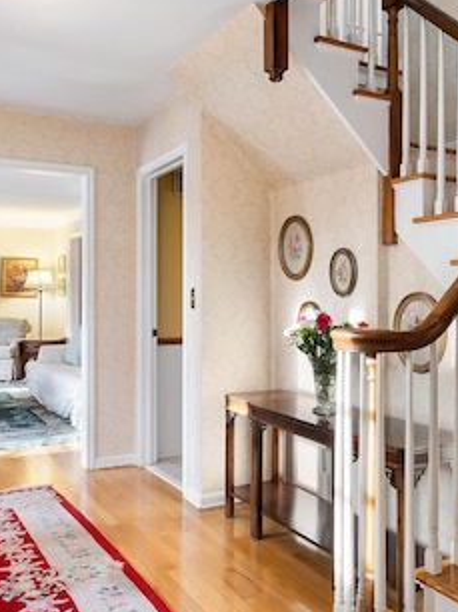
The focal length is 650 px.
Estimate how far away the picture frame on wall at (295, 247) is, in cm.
385.4
